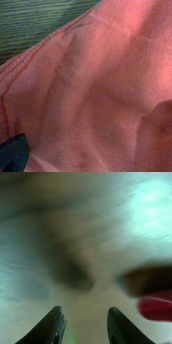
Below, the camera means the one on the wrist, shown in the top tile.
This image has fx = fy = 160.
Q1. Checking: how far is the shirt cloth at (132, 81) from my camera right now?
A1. 9.5 centimetres.

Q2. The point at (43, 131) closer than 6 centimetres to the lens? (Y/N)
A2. N.

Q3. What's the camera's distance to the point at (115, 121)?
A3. 9.8 centimetres.

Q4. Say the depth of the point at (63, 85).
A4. 10.2 centimetres.

